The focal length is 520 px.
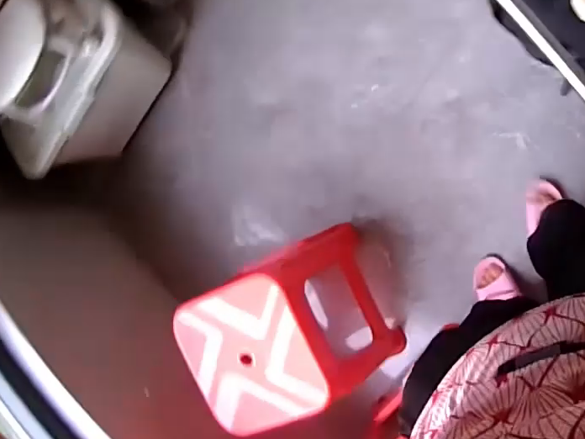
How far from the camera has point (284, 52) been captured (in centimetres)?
131.5

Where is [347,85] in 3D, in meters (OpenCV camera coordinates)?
(0.132, -0.336, 1.281)

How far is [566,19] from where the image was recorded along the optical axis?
2.343 feet

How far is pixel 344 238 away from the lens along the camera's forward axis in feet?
4.22

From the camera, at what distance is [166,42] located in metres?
1.43

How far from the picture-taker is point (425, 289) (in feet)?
4.08

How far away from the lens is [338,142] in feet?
4.23

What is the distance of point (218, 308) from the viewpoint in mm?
946

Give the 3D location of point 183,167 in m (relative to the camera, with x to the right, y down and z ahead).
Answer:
(-0.305, -0.133, 1.406)

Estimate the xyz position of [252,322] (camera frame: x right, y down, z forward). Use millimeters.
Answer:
(-79, 182, 922)

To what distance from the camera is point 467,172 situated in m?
1.21

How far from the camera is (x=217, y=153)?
4.530ft
